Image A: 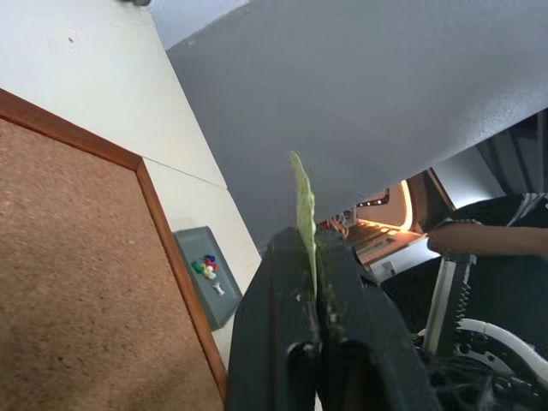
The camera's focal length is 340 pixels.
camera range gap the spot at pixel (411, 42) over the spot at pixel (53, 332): 61.7 cm
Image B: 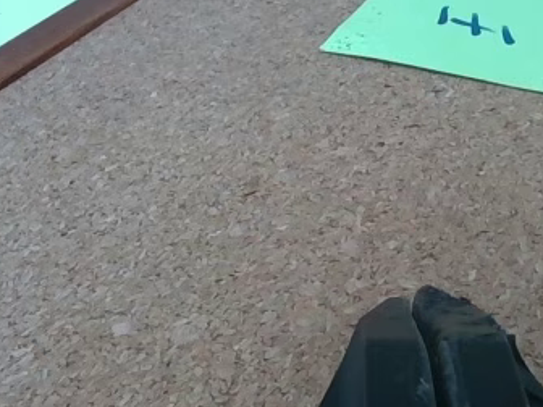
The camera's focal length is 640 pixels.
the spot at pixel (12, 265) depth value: 13.7 cm
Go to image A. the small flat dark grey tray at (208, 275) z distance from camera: 30.8 cm
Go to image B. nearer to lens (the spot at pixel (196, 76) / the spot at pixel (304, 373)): the spot at pixel (304, 373)
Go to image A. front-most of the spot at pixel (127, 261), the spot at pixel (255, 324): the spot at pixel (255, 324)
